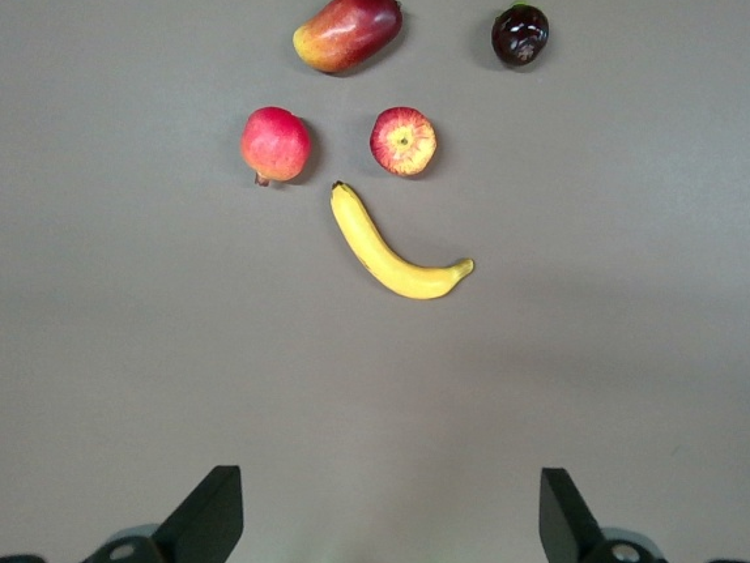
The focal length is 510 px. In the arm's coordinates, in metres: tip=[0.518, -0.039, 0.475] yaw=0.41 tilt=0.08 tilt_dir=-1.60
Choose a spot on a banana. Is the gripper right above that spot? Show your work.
Banana: pixel (410, 281)
Going straight down, the gripper lands at: (427, 293)
Error right in the image: about -0.018 m
Error up in the image: about 0.016 m
Image right, in the arm's axes = (cos(yaw), sin(yaw)) = (cos(0.41), sin(0.41)) = (0.917, 0.399)
Image up, in the arm's axes = (-sin(yaw), cos(yaw)) = (-0.399, 0.917)
Move = error right * image right + error up * image up = -0.018 * (0.917, 0.399) + 0.016 * (-0.399, 0.917) = (-0.023, 0.007) m
New position = tip + move = (0.518, -0.039) + (-0.023, 0.007) = (0.495, -0.032) m
Distance to move = sqrt((-0.023)^2 + 0.007^2) = 0.024 m
Lined up (within 0.02 m)? 0.024 >= 0.02, so no
